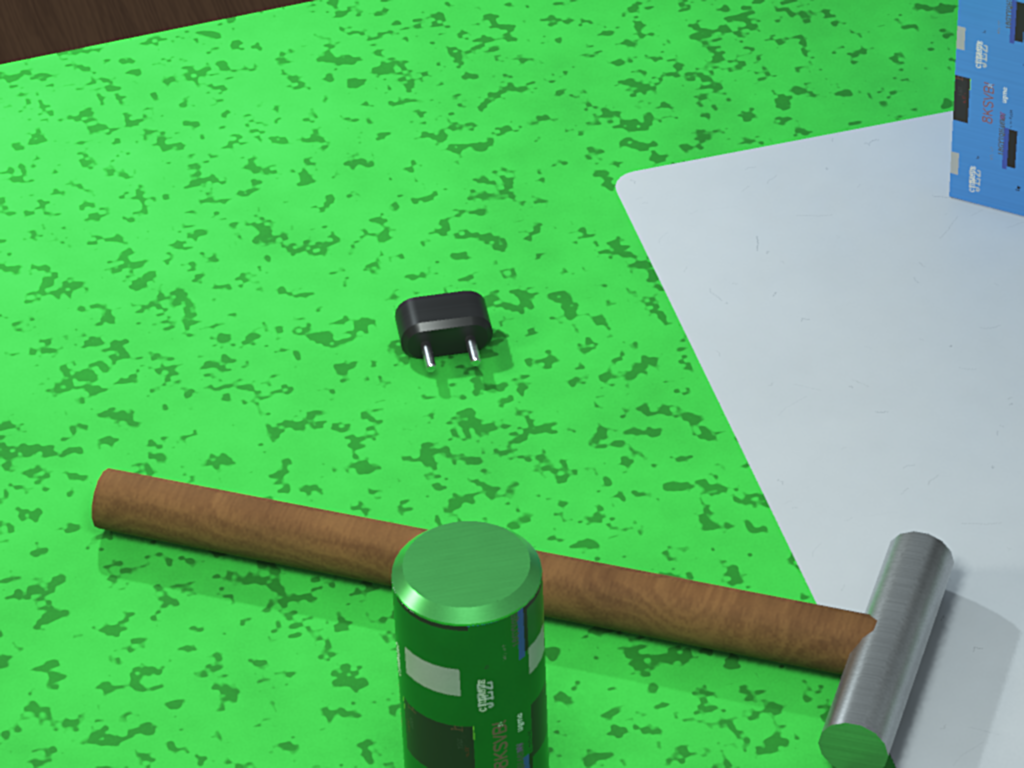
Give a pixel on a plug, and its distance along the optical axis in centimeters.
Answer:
[444, 326], 169.9 centimeters

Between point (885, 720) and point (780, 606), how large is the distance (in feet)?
0.229

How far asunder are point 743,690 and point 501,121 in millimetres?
384

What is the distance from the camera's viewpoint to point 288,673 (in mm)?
1567

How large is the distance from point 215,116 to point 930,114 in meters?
0.327

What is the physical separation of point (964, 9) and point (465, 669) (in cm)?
45.3

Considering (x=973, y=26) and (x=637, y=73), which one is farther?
(x=637, y=73)

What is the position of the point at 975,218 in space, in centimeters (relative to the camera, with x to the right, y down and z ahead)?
(20.4, -7.3, 177.3)

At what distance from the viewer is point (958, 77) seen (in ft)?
5.714

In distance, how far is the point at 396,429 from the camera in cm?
167.7

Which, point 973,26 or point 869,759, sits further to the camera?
point 973,26

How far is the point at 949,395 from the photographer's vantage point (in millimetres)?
1682

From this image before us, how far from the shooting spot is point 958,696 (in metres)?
1.546

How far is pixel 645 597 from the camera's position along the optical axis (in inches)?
61.39

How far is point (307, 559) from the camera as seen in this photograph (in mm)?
1596

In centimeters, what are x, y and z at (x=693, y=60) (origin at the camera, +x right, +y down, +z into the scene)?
(8.4, -15.0, 187.1)

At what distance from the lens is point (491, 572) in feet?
4.629

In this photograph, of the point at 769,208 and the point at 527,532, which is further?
the point at 769,208
